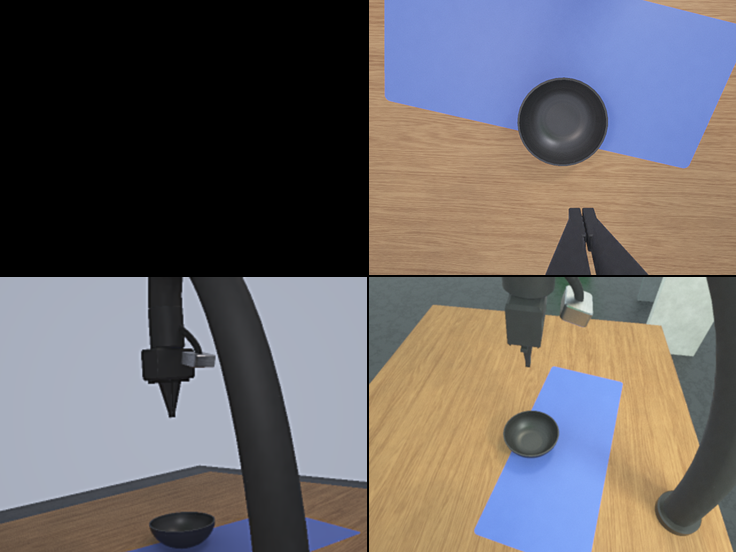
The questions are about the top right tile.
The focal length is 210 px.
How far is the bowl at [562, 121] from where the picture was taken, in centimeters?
The camera is 35 cm from the bowl at [562, 121].
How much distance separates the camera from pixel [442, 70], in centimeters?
Approximately 34 cm.
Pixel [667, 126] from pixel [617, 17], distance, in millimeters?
The distance is about 191 mm.
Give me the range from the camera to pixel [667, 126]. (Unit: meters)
The depth is 0.35 m.
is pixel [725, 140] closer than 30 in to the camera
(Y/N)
Y
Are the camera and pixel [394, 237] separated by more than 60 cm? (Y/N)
N
